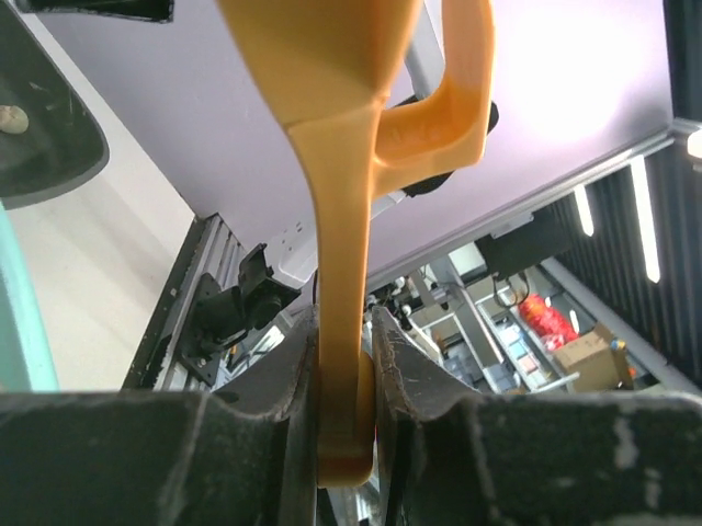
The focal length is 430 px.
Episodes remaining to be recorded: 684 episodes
At what distance from the camera does the spot at (529, 342) appear? Answer in inches.
170.7 inches, roughly.

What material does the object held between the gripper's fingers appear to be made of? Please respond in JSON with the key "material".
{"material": "plastic"}

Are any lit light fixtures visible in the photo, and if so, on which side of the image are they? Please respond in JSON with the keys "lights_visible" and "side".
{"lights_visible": true, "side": "right"}

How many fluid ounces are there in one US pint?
16 fluid ounces

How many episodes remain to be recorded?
684 episodes

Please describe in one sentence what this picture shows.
A gripper with dark fingers holds an orange plastic utensil beside a pale work surface, with a cluttered workshop-like room visible in the background.

